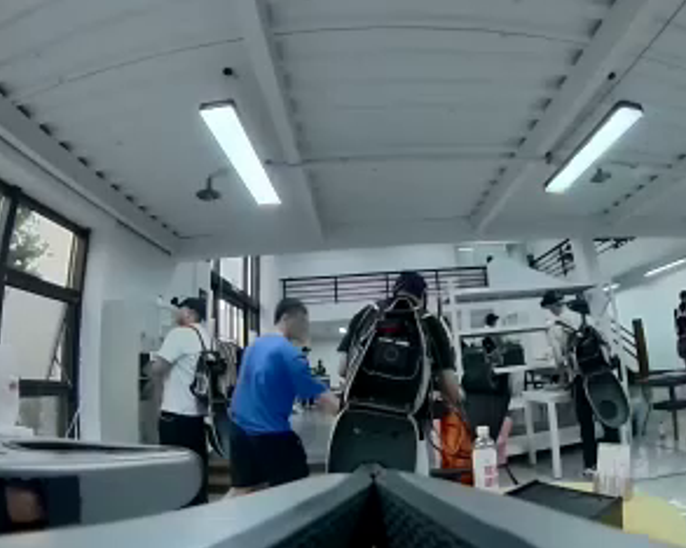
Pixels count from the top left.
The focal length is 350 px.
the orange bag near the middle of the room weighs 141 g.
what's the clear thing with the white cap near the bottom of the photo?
it's a plastic bottle with a label on it.
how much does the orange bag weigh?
141 g
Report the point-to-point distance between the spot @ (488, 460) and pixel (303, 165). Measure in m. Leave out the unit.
2.45
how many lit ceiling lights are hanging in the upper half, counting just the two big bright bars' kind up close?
two
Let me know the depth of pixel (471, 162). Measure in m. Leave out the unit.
3.07
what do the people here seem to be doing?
a few people wearing bulky backpack-like rigs seem to be working or getting set up around tables and shelves in a big room.
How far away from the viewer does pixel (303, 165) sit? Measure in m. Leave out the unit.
2.74
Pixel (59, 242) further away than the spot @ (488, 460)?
Yes
